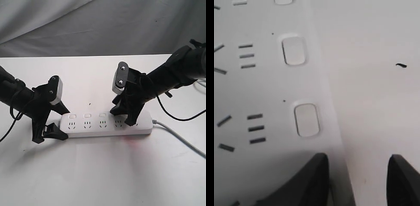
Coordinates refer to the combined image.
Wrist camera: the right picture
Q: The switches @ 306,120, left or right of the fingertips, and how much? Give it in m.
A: It's 0.026 meters left.
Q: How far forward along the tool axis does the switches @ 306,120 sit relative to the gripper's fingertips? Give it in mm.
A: About 25 millimeters, forward only.
